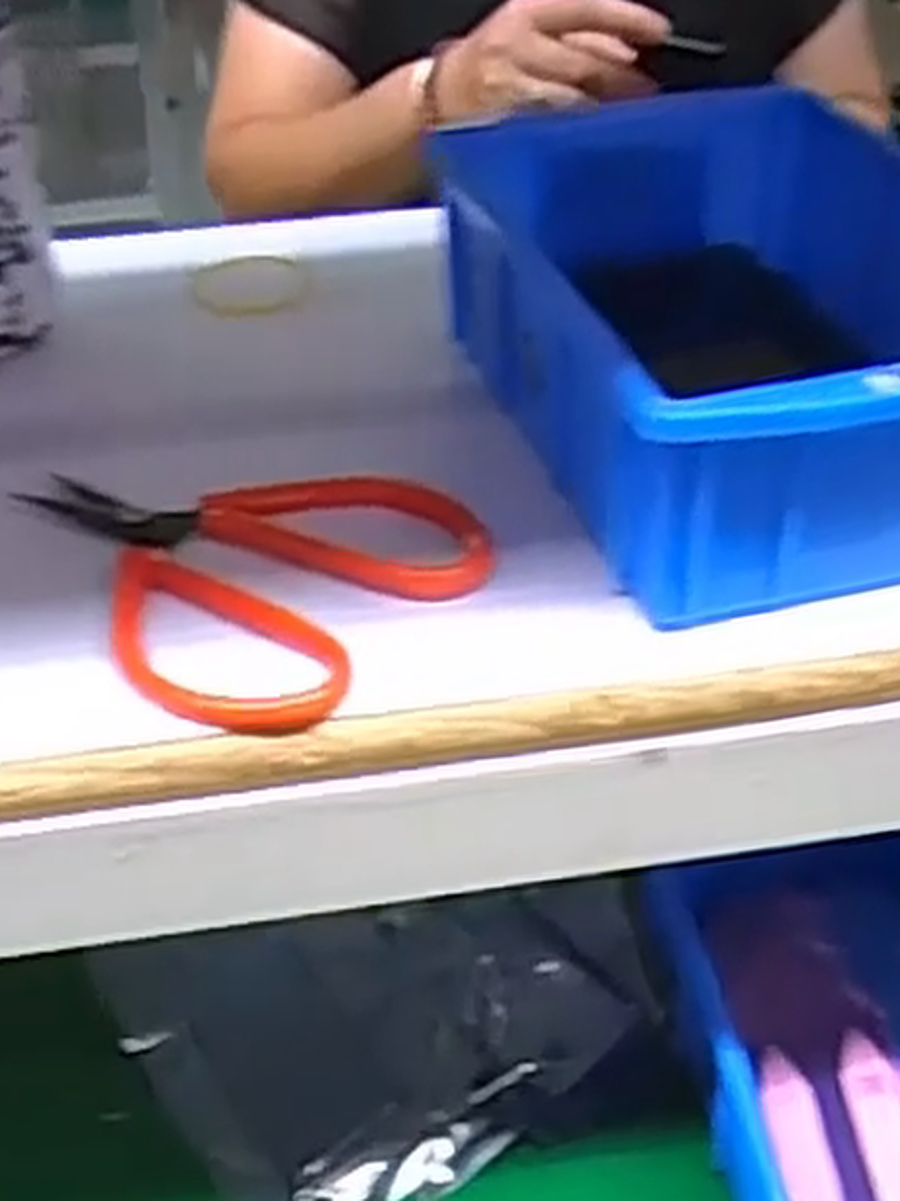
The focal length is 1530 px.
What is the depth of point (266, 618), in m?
0.375
